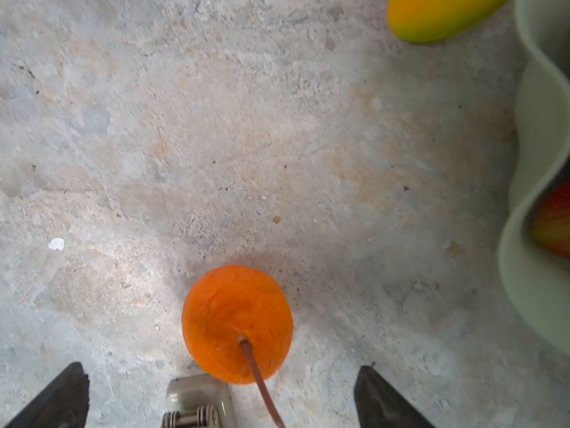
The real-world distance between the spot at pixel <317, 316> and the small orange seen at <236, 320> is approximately 5 cm.
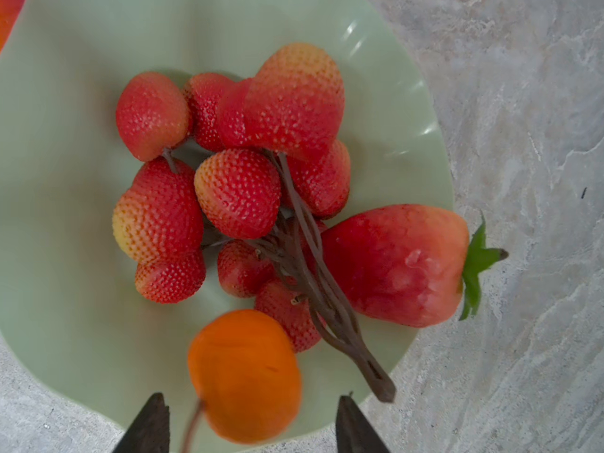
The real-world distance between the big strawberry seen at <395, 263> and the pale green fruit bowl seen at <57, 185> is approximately 16 cm.
